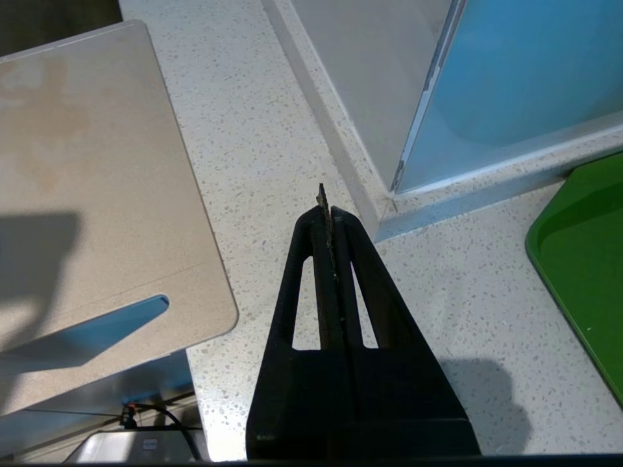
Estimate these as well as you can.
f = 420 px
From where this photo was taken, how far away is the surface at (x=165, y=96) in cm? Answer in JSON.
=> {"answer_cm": 42.4}
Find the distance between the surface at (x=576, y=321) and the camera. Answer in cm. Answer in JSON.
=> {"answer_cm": 32.8}
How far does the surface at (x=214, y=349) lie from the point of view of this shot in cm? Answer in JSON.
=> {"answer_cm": 32.0}
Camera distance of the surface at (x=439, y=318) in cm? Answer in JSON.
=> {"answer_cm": 33.5}
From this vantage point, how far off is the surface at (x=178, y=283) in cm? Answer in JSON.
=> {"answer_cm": 33.8}
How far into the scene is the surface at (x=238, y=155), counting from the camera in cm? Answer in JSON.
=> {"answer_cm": 39.8}
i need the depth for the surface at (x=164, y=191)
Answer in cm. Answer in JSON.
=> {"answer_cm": 37.5}
